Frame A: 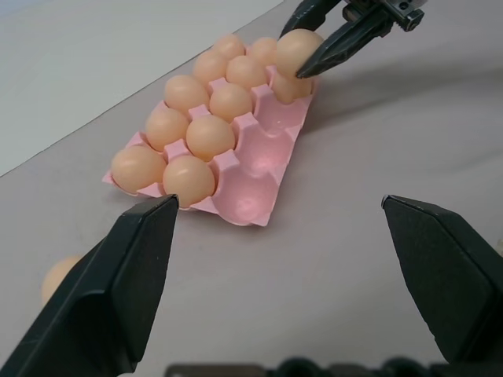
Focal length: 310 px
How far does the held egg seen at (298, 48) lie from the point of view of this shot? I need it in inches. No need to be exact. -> 10
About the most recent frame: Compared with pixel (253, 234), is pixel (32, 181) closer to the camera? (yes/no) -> no
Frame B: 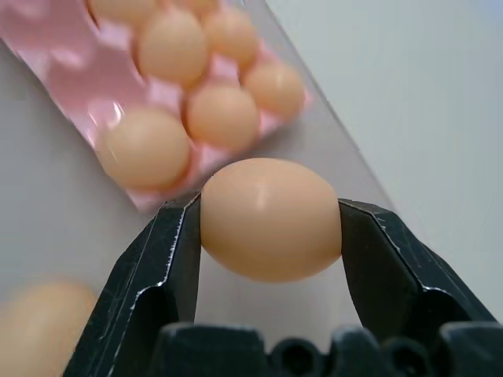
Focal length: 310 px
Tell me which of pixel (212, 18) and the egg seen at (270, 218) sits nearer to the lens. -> egg seen at (270, 218)
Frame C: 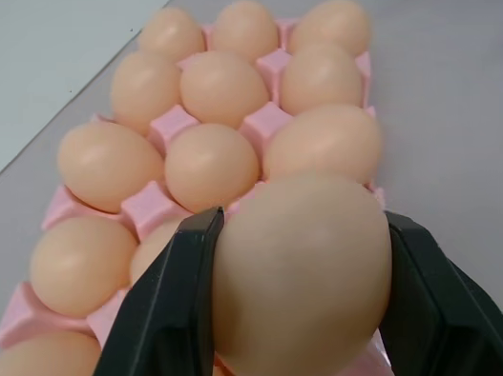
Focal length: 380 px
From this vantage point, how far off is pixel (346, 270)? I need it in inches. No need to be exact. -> 3
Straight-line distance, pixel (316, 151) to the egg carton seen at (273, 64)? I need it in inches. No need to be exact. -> 3
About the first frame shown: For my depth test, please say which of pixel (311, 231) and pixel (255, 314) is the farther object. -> pixel (311, 231)
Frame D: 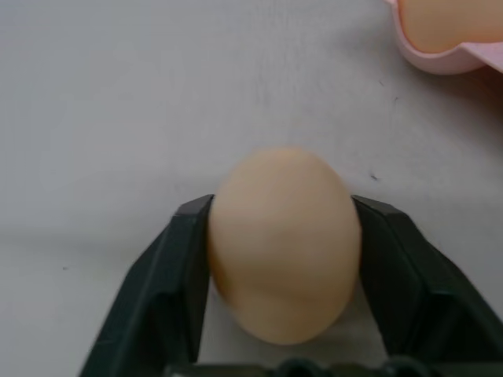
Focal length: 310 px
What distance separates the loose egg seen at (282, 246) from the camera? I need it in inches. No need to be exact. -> 3
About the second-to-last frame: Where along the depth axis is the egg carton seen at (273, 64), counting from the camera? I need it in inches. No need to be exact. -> 7
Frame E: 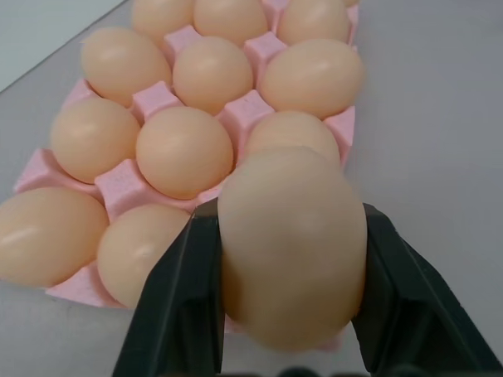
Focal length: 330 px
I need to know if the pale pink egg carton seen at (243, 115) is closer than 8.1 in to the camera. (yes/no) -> yes
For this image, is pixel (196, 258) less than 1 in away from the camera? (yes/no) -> no
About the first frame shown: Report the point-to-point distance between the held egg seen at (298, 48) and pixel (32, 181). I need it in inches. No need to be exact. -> 10
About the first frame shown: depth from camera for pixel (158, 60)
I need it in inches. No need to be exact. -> 15
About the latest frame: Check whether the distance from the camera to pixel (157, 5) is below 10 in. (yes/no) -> yes
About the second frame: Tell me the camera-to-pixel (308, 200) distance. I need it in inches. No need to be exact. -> 4
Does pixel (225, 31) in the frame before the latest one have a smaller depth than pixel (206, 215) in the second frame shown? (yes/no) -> no
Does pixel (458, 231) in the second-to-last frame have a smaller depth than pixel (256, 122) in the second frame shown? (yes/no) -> yes
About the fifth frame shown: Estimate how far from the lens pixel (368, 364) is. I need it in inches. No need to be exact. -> 3
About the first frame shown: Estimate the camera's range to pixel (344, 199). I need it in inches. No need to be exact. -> 10
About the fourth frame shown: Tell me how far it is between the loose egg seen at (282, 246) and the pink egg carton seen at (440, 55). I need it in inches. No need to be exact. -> 3
